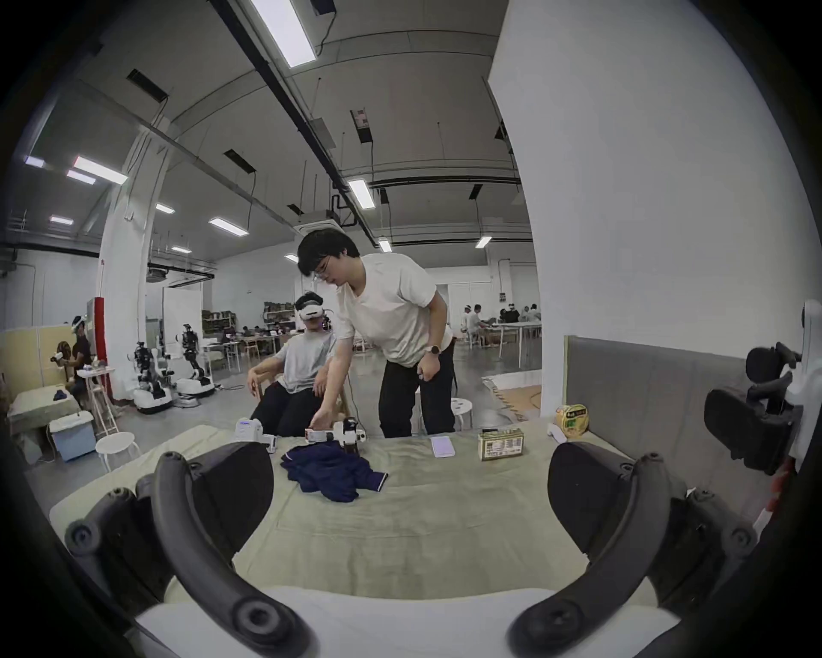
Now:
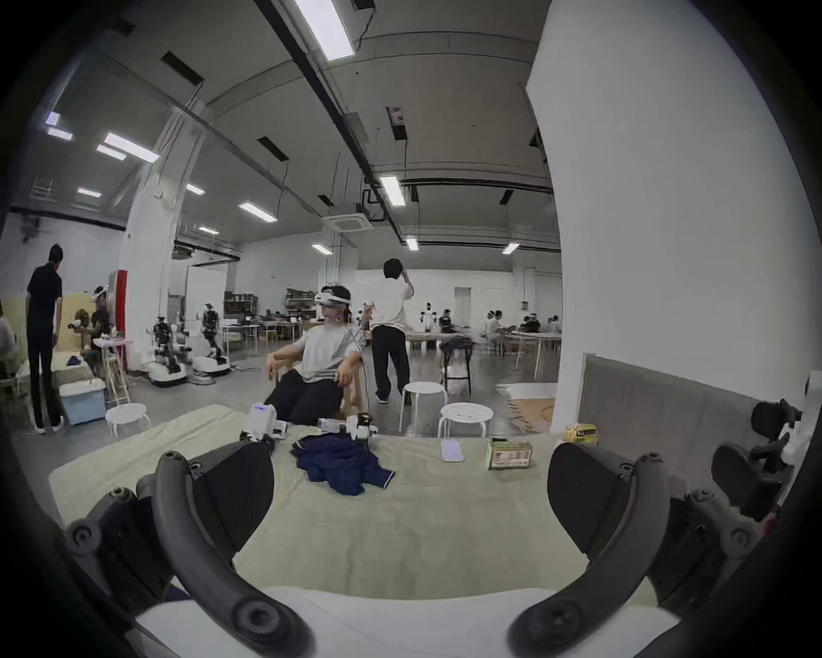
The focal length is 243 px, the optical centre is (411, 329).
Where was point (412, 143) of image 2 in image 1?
[378, 145]
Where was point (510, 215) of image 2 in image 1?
[480, 209]
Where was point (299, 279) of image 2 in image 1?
[275, 291]
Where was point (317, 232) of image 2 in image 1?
[289, 242]
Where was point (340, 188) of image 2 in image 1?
[309, 196]
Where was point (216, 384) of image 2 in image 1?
[202, 405]
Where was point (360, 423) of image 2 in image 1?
[346, 428]
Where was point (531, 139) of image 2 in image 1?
[497, 132]
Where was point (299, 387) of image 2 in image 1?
[283, 398]
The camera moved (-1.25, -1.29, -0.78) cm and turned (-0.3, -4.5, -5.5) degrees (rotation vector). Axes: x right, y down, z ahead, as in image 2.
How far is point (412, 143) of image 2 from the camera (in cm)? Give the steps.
Same point in image 1: (378, 145)
Lens distortion: too large to triangulate
Depth by eye ≈ 485.1 cm
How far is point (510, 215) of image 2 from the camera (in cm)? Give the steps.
Same point in image 1: (480, 209)
Lens distortion: too large to triangulate
Depth by eye ≈ 828.9 cm
